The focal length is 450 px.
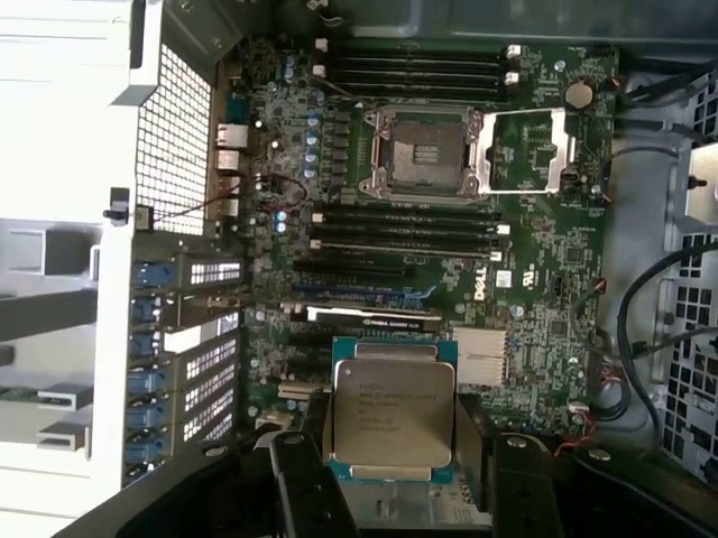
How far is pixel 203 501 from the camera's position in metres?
0.09

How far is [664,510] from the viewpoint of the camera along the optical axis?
3.35 inches

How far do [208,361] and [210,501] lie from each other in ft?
0.75

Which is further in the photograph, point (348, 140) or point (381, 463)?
point (348, 140)

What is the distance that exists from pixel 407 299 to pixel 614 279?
0.563 feet

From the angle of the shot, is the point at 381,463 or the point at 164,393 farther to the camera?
the point at 164,393

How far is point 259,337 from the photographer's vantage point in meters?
0.37

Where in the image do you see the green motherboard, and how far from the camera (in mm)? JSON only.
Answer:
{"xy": [539, 304], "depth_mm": 354}

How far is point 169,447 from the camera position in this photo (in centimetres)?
26.6

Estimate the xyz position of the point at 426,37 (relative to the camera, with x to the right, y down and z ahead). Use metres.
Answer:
(0.053, -0.188, 0.349)

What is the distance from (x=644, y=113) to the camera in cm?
35.6

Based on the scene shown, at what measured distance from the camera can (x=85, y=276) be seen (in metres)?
0.40

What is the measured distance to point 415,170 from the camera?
13.89 inches

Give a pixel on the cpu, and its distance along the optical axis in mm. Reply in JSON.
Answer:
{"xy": [392, 409], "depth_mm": 160}

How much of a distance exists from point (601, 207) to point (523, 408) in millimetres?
171

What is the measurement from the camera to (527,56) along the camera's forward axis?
34.5 cm

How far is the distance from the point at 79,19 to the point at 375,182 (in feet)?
1.02

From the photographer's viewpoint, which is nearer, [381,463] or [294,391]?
[381,463]

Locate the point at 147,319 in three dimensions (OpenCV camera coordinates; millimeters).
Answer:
(-123, 26, 256)
